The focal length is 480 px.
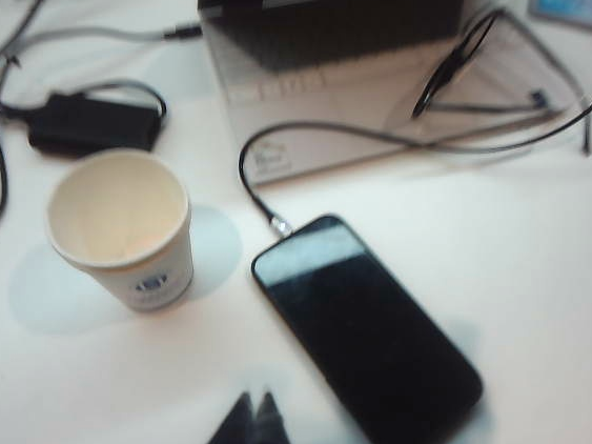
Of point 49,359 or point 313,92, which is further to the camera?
point 313,92

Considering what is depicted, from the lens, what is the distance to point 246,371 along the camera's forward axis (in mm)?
311

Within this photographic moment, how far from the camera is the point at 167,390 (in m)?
0.30

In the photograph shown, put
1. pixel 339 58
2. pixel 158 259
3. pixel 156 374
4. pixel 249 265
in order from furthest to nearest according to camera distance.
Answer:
pixel 339 58
pixel 249 265
pixel 156 374
pixel 158 259

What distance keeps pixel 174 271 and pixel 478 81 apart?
1.070ft

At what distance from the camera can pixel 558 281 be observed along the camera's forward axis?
34.8 cm

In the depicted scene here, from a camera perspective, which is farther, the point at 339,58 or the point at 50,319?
the point at 339,58

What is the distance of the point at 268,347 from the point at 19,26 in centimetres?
38.9

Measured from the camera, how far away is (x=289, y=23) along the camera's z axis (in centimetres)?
46.8

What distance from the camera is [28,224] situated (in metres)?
0.36

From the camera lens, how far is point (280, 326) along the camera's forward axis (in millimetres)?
327

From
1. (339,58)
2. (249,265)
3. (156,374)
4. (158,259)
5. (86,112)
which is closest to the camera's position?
(158,259)

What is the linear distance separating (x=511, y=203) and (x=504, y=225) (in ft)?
0.07

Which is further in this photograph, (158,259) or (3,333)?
(3,333)

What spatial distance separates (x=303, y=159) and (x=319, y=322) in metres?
0.14

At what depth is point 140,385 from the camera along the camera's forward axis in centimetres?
30.6

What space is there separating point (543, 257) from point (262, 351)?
0.721 ft

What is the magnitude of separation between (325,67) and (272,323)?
24.4 cm

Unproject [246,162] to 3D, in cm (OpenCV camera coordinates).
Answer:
(-4.0, -4.8, 38.7)

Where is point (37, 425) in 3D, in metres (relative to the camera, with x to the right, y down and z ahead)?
(-0.157, 0.123, 0.294)

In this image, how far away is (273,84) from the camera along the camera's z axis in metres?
0.43

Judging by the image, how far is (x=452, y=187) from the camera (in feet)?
1.27

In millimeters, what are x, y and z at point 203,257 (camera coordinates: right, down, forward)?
(-68, 26, 351)
